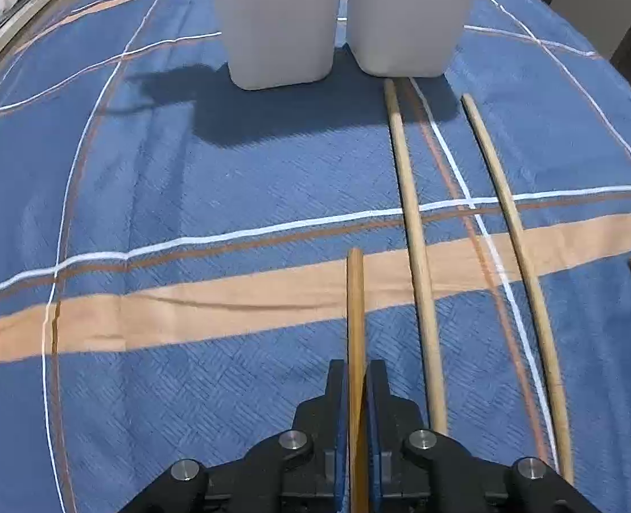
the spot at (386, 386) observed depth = 10 centimeters
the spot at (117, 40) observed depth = 25 centimeters
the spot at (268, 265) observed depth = 15 centimeters
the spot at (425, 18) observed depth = 16 centimeters
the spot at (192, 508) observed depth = 5 centimeters
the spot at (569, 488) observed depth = 5 centimeters
